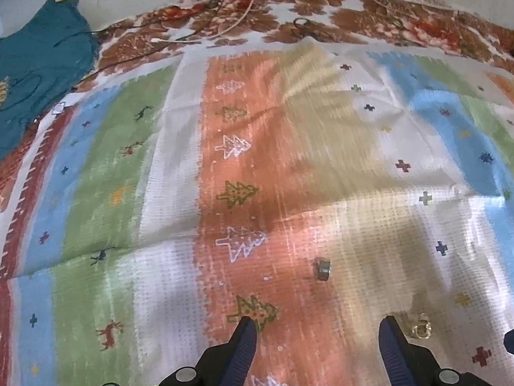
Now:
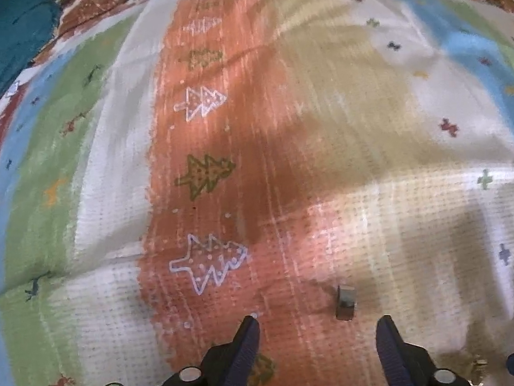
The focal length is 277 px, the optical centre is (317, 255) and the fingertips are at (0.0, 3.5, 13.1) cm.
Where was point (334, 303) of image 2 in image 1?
[317, 272]
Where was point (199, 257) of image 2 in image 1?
[235, 237]
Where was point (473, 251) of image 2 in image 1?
[415, 245]
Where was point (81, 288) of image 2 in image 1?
[148, 254]
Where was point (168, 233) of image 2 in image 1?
[214, 225]
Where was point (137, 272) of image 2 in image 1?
[193, 244]
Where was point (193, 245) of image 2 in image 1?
[231, 232]
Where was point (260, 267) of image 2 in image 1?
[272, 246]
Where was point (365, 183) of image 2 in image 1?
[338, 200]
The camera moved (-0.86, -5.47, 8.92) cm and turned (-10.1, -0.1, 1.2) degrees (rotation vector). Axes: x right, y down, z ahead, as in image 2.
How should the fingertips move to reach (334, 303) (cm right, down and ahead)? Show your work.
Same point in image 1: (317, 272)
Lens distortion: small
With the camera's turn undone = (317, 272) rotated by (10.1, 0.1, -1.2) degrees = (317, 223)
Disparity in y = 223 - 303 = -80 px
Pixels from centre = 223 - 255 = -32 px
Depth = (focal length * move down - pixels from centre * move ahead) / disparity = (277 * (-5.47) - (-32) * 8.92) / (-80) = (-1515.19 - (-285.44)) / (-80) = -1229.75 / (-80) = 15.4 cm
Right of the camera = (x - centre x) * depth / focal length = (334 - 317) * 15.4 / 277 = 0.9 cm
Down from the camera = (y - centre y) * depth / focal length = (303 - 255) * 15.4 / 277 = 2.7 cm
From the fingertips = (right, down, depth) - fingertips = (0.9, 2.7, 15.4) - (0.0, 3.5, 13.1) = (0.9, -0.8, 2.3) cm
Is that point where the fingertips would close? no
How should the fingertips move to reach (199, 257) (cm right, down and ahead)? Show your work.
Same point in image 1: (235, 237)
Lens distortion: small
With the camera's turn undone = (235, 237) rotated by (10.1, 0.1, -1.2) degrees = (232, 189)
Disparity in y = 189 - 257 = -68 px
Pixels from centre = 189 - 255 = -66 px
Depth = (focal length * move down - pixels from centre * move ahead) / disparity = (277 * (-5.47) - (-66) * 8.92) / (-68) = (-1515.19 - (-588.72)) / (-68) = -926.47 / (-68) = 13.6 cm
Right of the camera ~ -6.2 cm
Down from the camera ~ 0.1 cm
From the fingertips = (right, down, depth) - fingertips = (-6.2, 0.1, 13.6) - (0.0, 3.5, 13.1) = (-6.2, -3.4, 0.5) cm
Is that point where the fingertips would close? no
